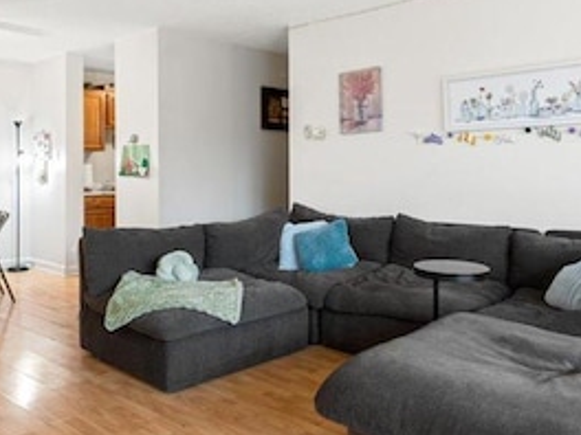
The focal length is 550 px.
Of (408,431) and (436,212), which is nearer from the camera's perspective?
(408,431)

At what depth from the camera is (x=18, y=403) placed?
297cm

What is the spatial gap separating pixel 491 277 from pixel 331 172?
186cm

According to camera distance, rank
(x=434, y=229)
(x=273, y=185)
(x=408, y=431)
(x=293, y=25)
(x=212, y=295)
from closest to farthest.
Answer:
(x=408, y=431) → (x=212, y=295) → (x=434, y=229) → (x=293, y=25) → (x=273, y=185)

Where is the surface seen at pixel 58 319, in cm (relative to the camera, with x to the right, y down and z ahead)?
(-185, 80, 460)

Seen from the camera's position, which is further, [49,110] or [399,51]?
[49,110]

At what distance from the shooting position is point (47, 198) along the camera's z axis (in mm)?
6890

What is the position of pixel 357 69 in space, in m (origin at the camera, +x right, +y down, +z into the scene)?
(0.60, -1.32, 4.74)

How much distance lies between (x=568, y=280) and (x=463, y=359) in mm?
1282

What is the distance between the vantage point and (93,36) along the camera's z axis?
5.53 meters

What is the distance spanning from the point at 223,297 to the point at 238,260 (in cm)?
104

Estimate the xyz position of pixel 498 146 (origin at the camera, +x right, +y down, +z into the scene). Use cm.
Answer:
(152, -53, 393)

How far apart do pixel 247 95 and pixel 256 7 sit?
5.24ft

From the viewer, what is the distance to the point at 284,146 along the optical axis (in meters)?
6.66

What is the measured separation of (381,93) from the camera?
459 centimetres

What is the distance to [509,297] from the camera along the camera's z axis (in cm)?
343

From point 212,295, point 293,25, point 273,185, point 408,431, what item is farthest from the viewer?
point 273,185

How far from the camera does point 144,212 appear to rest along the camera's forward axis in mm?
5585

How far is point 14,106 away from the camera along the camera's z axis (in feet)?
22.8

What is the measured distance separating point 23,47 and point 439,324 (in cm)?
555

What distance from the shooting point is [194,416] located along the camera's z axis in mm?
2772

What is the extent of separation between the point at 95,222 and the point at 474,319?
18.8 feet
